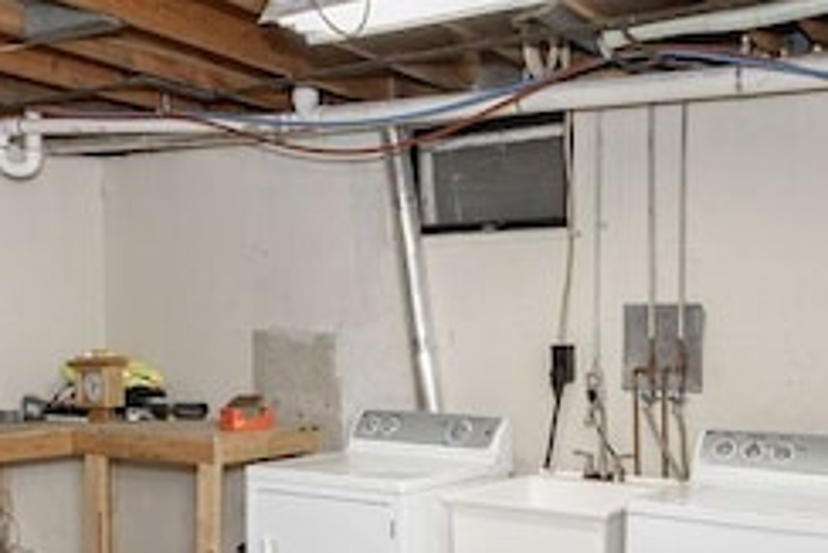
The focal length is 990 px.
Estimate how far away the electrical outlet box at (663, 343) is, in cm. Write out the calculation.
Opposite edges: (663, 302), (663, 393)
Actual size ≈ 30.6 cm
Size in the image = 393 - 302 = 91 px
Distance from the camera = focal length · actual size / size in the image = 990 · 30.6 / 91 = 332.9 cm
